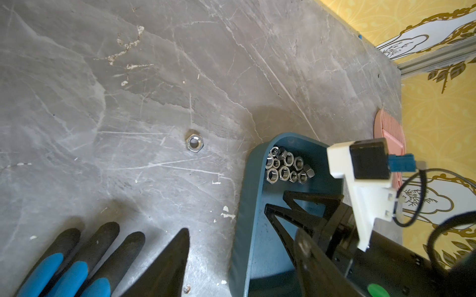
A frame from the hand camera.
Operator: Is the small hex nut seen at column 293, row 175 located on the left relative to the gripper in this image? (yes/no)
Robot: No
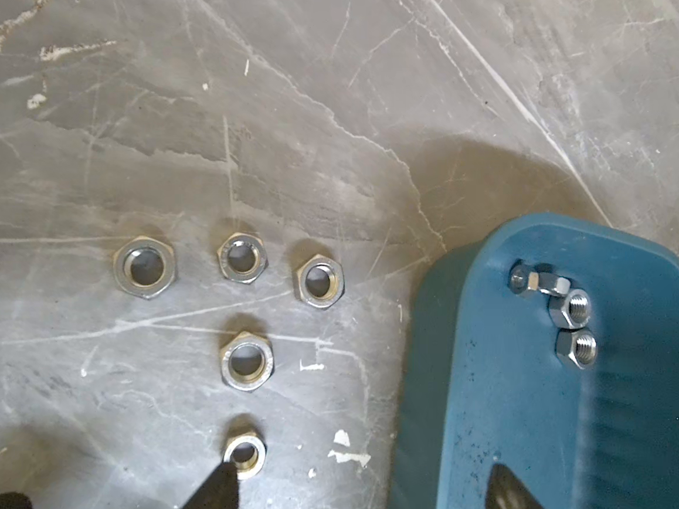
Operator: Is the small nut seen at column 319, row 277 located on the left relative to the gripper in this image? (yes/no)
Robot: Yes
